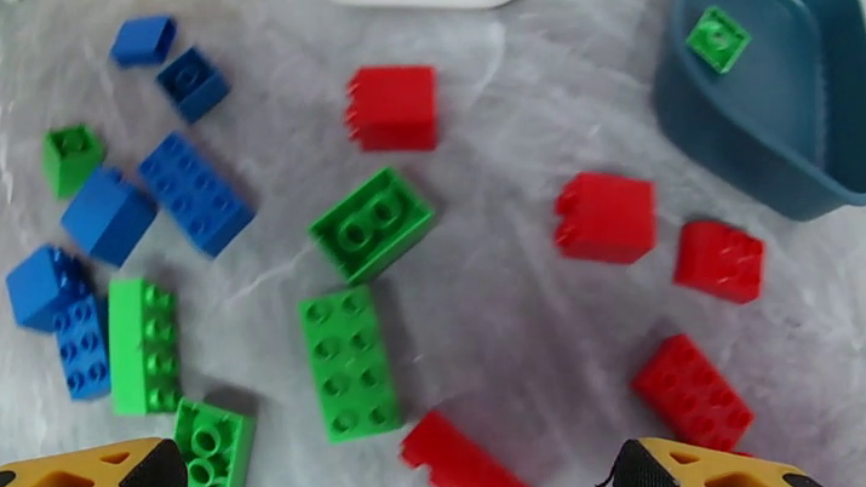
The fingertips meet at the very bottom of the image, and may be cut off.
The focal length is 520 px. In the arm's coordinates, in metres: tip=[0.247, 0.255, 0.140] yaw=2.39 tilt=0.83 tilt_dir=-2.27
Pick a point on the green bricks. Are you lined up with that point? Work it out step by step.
Green bricks: pixel (349, 362)
Where the gripper would land if lowered vertically: (416, 440)
Gap right in the picture ≈ -0.029 m
Gap up in the picture ≈ 0.032 m
Picture right, in the arm's axes = (cos(yaw), sin(yaw)) = (cos(2.39), sin(2.39)) = (-0.731, 0.683)
Picture up, in the arm's axes = (-sin(yaw), cos(yaw)) = (-0.683, -0.731)
Move = gap right × picture right + gap up × picture up = -0.029 × (-0.731, 0.683) + 0.032 × (-0.683, -0.731) = (-0.001, -0.043) m
Goal = tip + move = (0.247, 0.255) + (-0.001, -0.043) = (0.246, 0.212) m
Length of the move = √((-0.001)² + (-0.043)²) = 0.043 m
Lined up (within 0.02 m)? 0.043 ≥ 0.02, so no
